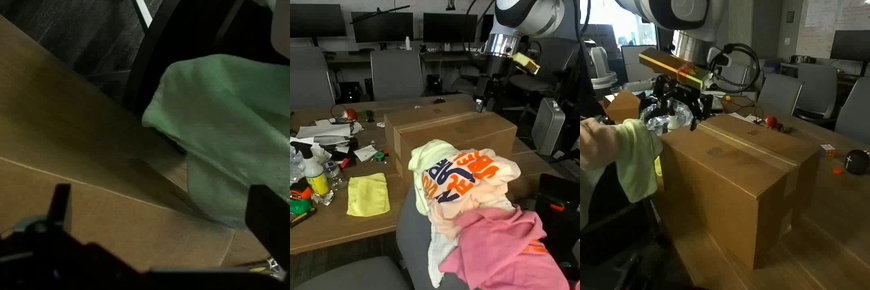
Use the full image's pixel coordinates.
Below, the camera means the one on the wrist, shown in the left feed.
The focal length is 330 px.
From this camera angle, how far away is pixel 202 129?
0.366m

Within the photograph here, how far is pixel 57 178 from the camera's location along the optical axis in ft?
0.888

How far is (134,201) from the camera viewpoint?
0.313 metres

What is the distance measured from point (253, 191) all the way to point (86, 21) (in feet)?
3.836

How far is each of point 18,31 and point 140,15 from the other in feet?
2.530

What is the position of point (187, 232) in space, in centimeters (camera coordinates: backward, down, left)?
(-35.5, 9.3, -4.4)

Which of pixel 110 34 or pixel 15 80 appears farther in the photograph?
pixel 110 34

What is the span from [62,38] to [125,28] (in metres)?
0.252

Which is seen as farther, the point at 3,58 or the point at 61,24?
the point at 61,24

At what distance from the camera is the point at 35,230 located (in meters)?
0.108

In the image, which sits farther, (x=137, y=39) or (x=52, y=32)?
(x=137, y=39)

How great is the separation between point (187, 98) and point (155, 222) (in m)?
0.156

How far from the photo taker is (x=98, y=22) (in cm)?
121.8

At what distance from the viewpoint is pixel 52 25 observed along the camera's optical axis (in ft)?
3.750

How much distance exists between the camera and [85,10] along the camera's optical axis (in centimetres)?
118.4

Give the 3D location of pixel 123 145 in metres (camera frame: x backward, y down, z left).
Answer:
(-0.590, 0.000, 0.039)

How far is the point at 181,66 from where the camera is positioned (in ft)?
1.435
